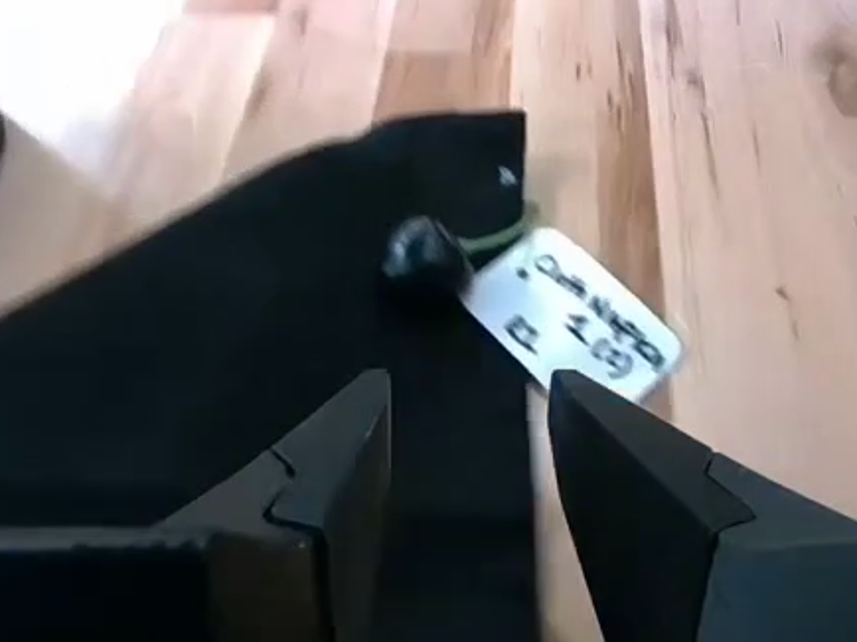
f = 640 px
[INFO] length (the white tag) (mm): 50
